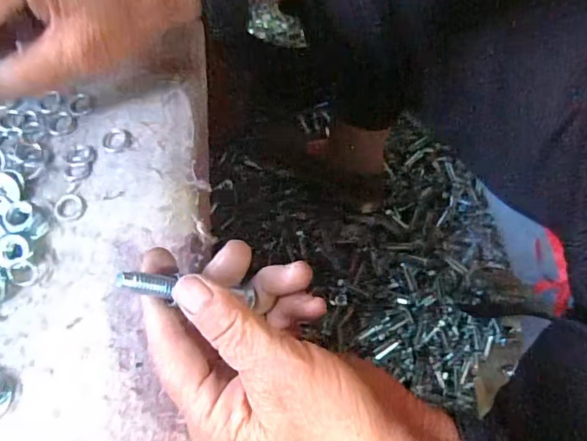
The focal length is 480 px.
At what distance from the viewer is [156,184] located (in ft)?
0.81

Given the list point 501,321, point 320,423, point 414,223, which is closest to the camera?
point 320,423

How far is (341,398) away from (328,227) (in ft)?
1.71

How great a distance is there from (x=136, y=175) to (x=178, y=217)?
0.03 meters

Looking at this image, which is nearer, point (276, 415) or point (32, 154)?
point (276, 415)

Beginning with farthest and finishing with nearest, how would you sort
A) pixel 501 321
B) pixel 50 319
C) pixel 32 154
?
pixel 501 321, pixel 32 154, pixel 50 319

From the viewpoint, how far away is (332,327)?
0.58m

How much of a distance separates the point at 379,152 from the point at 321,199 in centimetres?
12.4

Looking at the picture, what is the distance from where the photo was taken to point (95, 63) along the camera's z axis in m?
0.23

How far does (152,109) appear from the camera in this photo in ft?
0.87

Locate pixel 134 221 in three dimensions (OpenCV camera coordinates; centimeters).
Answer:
(-7.8, 0.1, 24.2)

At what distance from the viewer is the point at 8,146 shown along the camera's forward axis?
0.858 feet

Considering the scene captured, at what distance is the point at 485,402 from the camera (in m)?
0.69

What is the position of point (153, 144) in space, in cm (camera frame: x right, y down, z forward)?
(-7.2, -3.9, 25.7)

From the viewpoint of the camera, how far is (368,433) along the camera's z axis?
165mm

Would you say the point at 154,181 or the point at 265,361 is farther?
the point at 154,181

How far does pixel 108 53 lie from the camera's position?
0.755 ft

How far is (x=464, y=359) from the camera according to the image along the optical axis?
63.0 cm

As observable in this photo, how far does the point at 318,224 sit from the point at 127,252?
47.4 centimetres

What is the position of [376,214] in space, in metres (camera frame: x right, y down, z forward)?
(0.128, -0.008, 0.720)

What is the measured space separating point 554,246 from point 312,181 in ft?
1.31

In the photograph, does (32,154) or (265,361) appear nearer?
(265,361)

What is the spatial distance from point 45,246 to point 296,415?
0.16m
